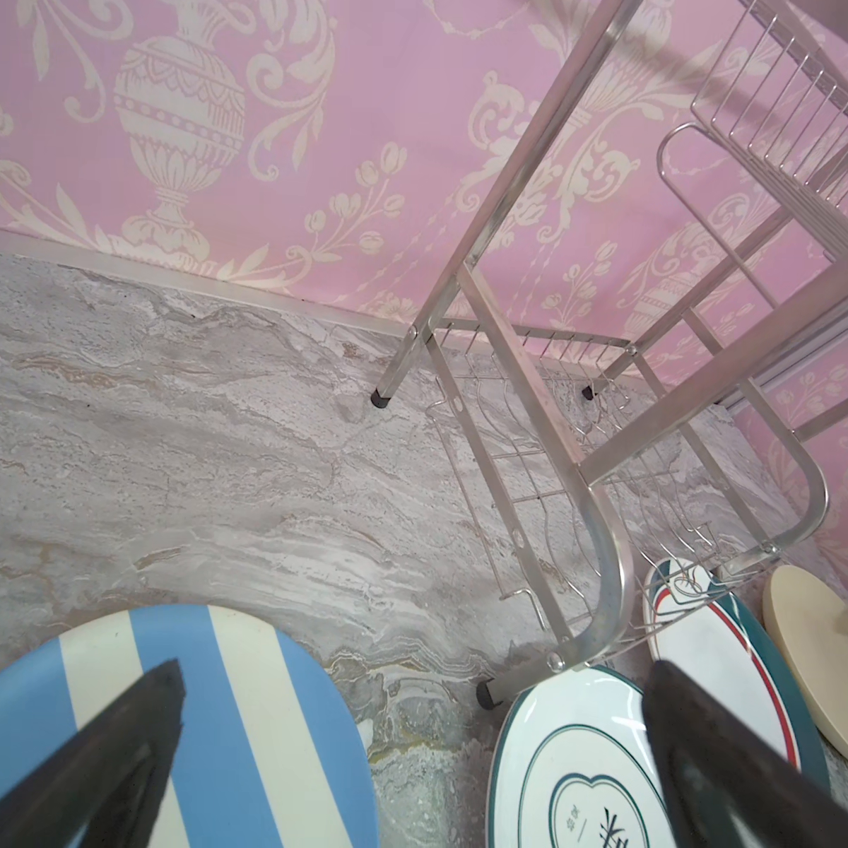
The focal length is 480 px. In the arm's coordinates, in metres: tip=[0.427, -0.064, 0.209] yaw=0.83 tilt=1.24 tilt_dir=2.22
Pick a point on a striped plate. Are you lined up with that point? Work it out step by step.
Striped plate: at (269, 781)
Going straight down, the gripper lands at: (214, 797)
Offset right in the picture ≈ 0.025 m
Offset up in the picture ≈ 0.007 m
Picture right, in the arm's axes = (cos(yaw), sin(yaw)) = (cos(0.83), sin(0.83)) = (0.675, 0.738)
Picture up, in the arm's axes = (-sin(yaw), cos(yaw)) = (-0.738, 0.675)
Move = offset right × picture right + offset up × picture up = 0.025 × (0.675, 0.738) + 0.007 × (-0.738, 0.675) = (0.012, 0.023) m
Goal = tip + move = (0.427, -0.064) + (0.012, 0.023) = (0.439, -0.041) m
Distance to move = √(0.012² + 0.023²) = 0.026 m
Lined up (within 0.02 m)? 0.026 ≥ 0.02, so no
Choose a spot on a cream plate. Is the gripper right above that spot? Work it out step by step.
Cream plate: at (575, 790)
Going straight down, the gripper lands at: (214, 797)
Offset right in the picture ≈ 0.226 m
Offset up in the picture ≈ 0.010 m
Picture right, in the arm's axes = (cos(yaw), sin(yaw)) = (cos(0.83), sin(0.83)) = (0.675, 0.738)
Picture up, in the arm's axes = (-sin(yaw), cos(yaw)) = (-0.738, 0.675)
Move = offset right × picture right + offset up × picture up = 0.226 × (0.675, 0.738) + 0.010 × (-0.738, 0.675) = (0.145, 0.174) m
Goal = tip + move = (0.427, -0.064) + (0.145, 0.174) = (0.572, 0.110) m
Distance to move = √(0.145² + 0.174²) = 0.226 m
Lined up (within 0.02 m)? 0.226 ≥ 0.02, so no
